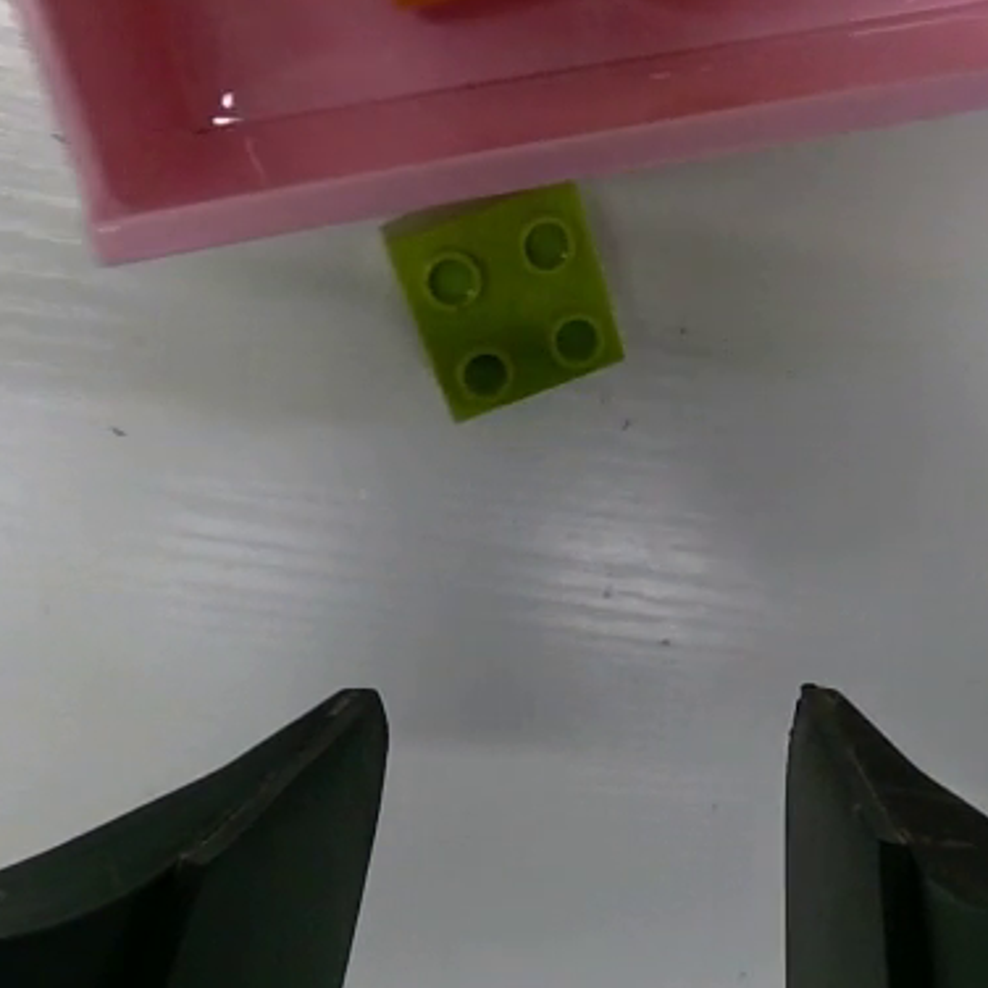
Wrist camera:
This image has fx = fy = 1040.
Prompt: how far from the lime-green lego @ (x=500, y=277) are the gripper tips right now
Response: 7 cm.

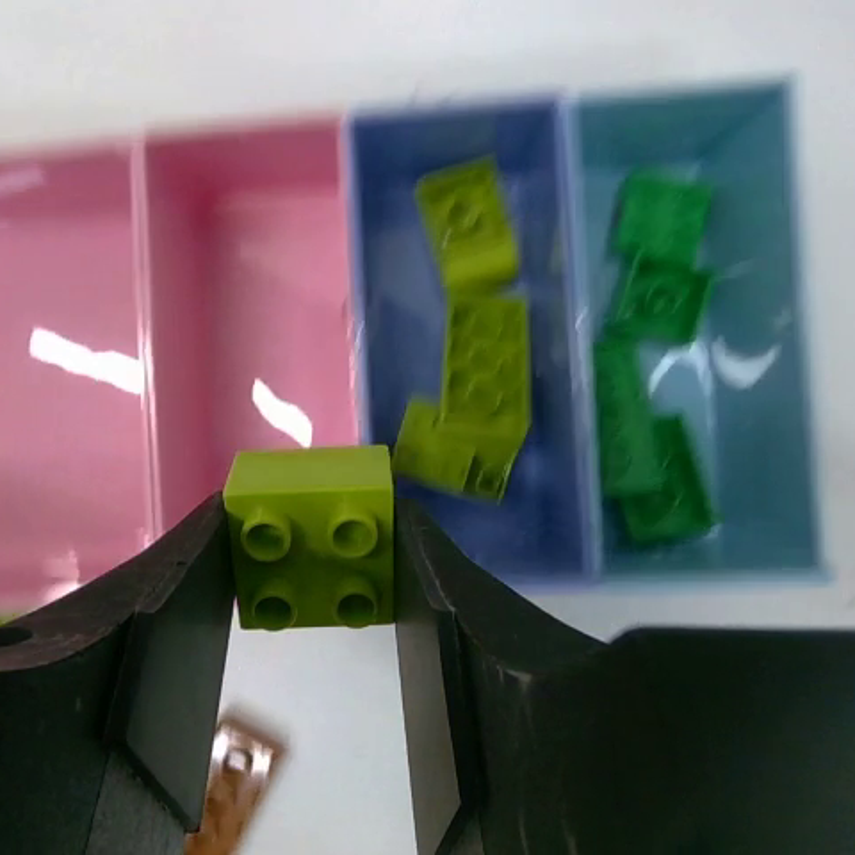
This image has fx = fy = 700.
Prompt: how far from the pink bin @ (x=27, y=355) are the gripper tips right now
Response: 23 cm.

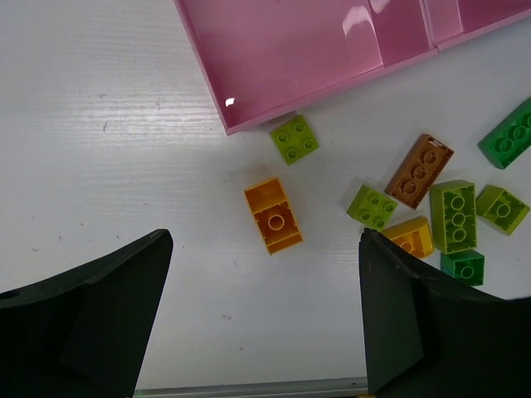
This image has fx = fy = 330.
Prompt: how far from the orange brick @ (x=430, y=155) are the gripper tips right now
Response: 23 cm.

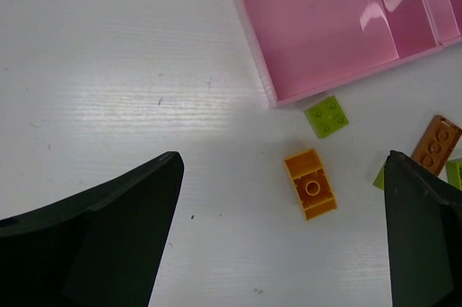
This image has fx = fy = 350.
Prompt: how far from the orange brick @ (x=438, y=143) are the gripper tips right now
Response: 27 cm.

